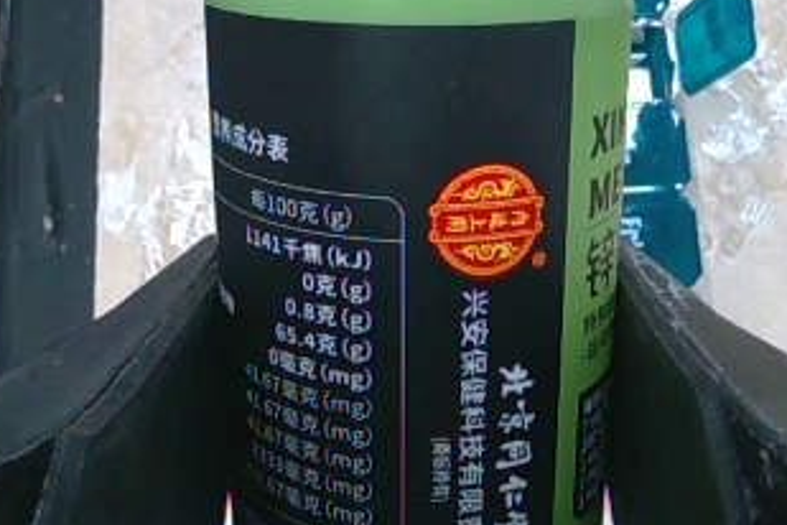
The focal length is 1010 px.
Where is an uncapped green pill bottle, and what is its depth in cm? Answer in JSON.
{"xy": [411, 248], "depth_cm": 10.0}
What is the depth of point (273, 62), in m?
0.100
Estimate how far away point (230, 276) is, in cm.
11.4
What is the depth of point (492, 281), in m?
0.102
